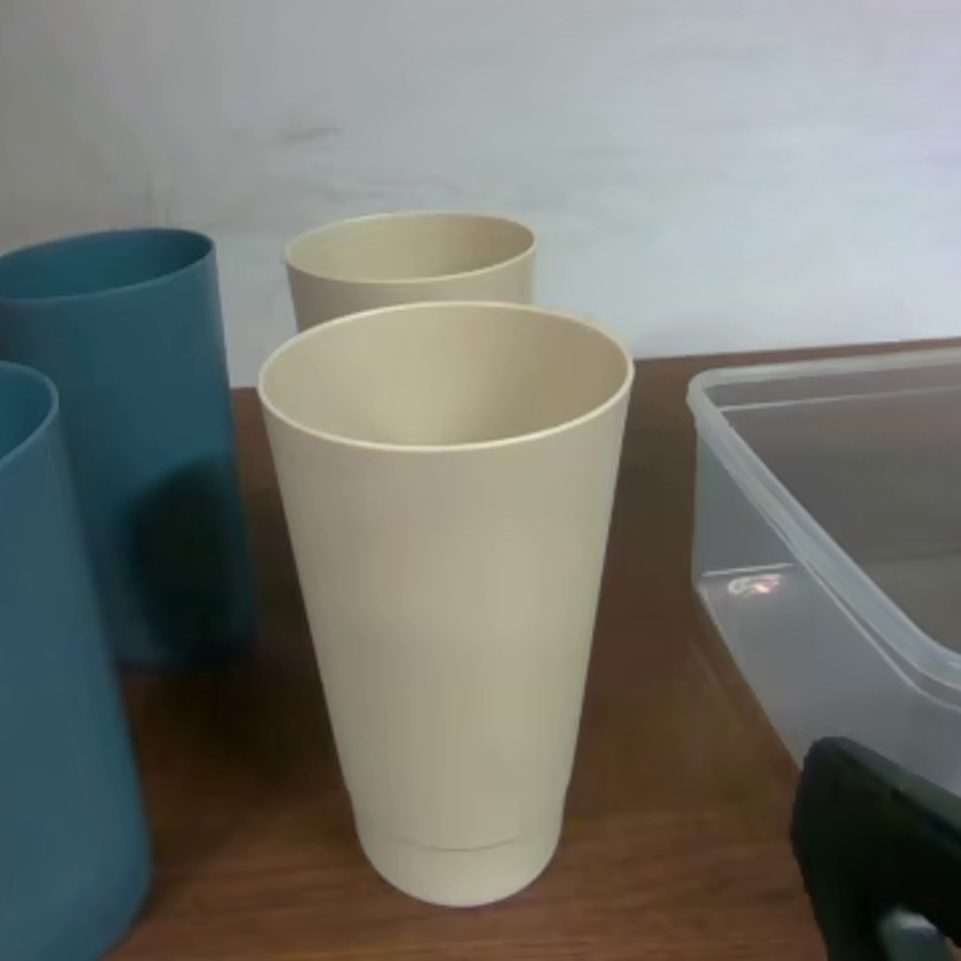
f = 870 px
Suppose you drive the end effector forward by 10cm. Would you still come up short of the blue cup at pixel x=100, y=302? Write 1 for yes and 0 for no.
1
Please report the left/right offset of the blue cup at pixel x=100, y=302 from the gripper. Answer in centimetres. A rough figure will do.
9cm to the left or so.
